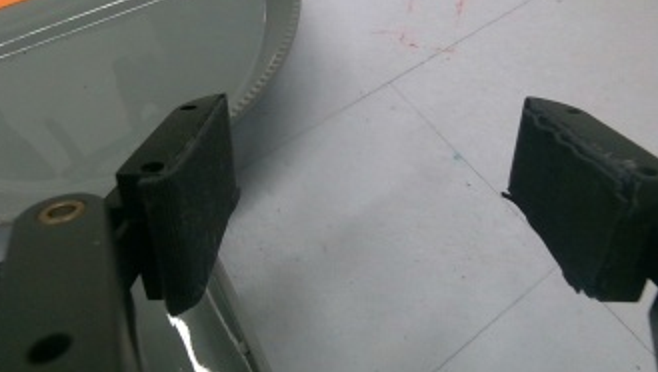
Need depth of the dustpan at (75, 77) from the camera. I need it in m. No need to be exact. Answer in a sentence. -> The depth of the dustpan at (75, 77) is 0.18 metres.
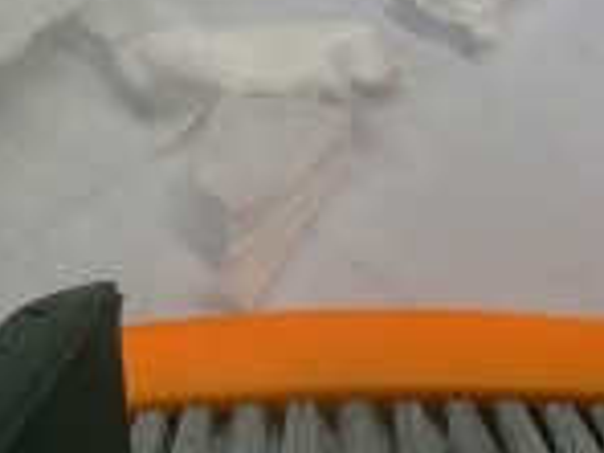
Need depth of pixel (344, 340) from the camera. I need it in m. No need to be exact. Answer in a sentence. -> The depth of pixel (344, 340) is 0.14 metres.
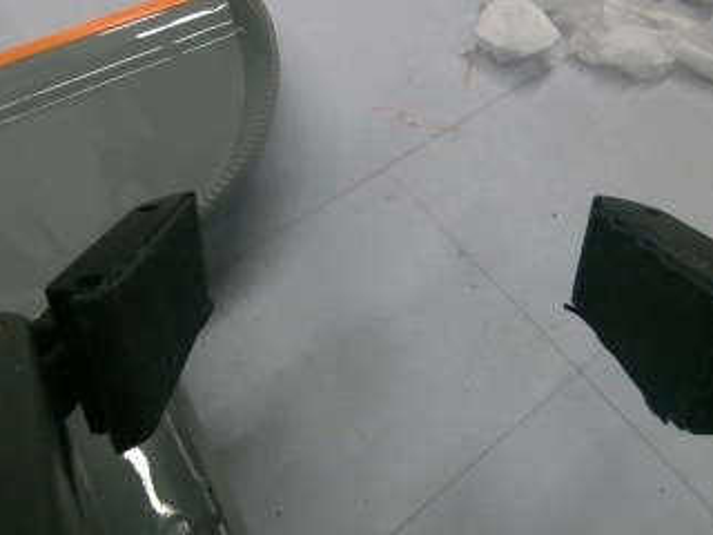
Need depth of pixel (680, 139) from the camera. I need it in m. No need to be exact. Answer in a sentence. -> The depth of pixel (680, 139) is 0.18 metres.
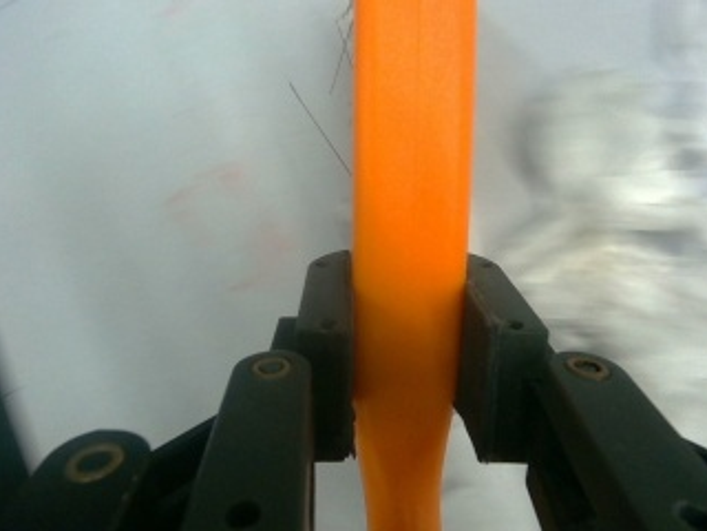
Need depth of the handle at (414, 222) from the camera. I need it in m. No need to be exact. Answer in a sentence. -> The depth of the handle at (414, 222) is 0.09 metres.
